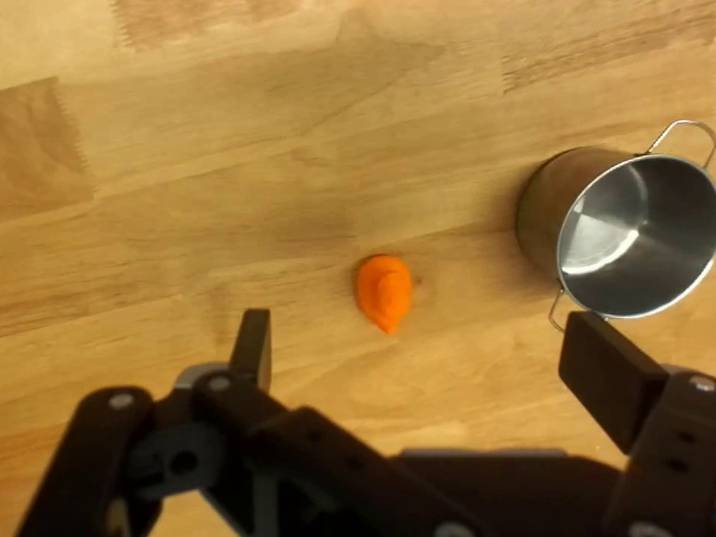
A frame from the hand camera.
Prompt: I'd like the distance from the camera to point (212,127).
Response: 0.339m

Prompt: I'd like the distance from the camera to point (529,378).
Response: 0.426m

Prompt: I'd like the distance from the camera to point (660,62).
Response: 0.358m

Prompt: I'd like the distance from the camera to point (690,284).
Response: 0.336m

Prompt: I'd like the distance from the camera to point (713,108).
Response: 0.372m

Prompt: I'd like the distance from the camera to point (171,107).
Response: 0.333m

